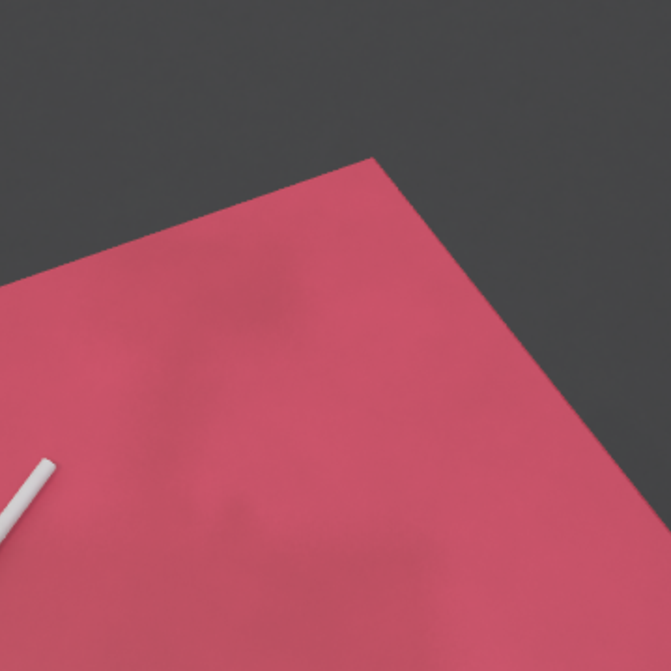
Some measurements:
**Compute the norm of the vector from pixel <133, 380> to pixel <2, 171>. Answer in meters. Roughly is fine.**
Around 1.55m.

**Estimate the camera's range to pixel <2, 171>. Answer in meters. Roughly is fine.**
Estimated at 1.72m.

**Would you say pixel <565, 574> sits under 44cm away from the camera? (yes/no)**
Yes.

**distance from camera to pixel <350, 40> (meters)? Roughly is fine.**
That's 1.99m.

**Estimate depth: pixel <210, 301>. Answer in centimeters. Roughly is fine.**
Roughly 37cm from the viewpoint.

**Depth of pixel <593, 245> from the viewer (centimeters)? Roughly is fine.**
Roughly 160cm.

